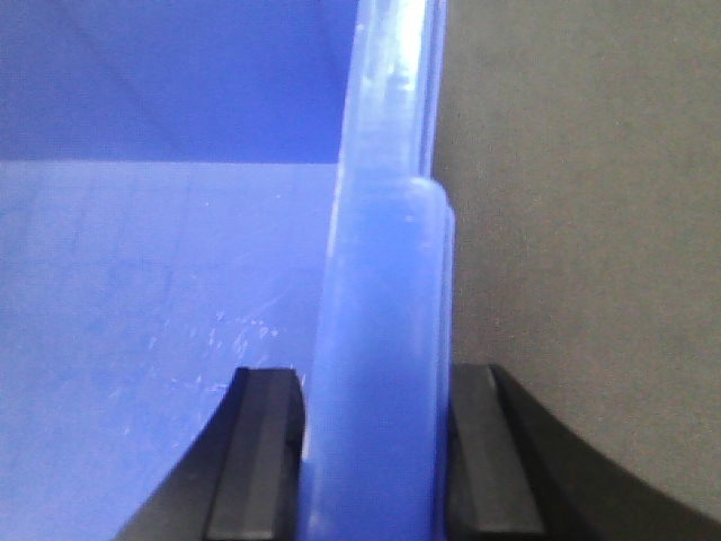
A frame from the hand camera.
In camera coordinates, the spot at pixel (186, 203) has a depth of 31 centimetres.
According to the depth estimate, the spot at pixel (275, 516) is 7 centimetres from the camera.
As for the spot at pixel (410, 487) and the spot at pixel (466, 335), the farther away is the spot at pixel (466, 335).
